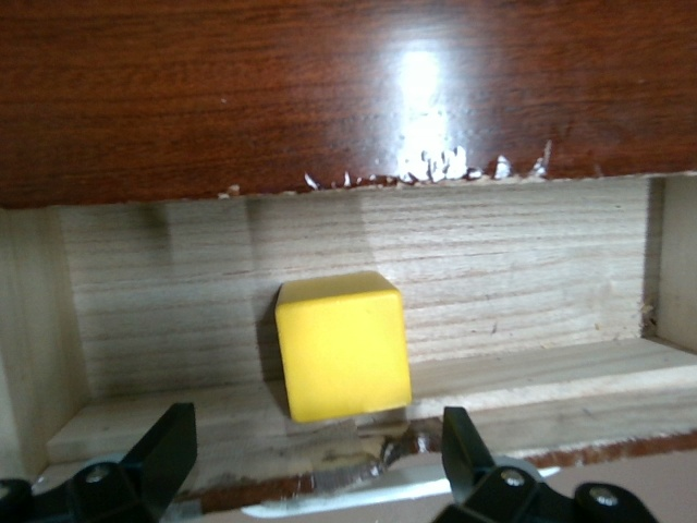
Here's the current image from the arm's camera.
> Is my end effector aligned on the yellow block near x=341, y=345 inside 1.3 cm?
No.
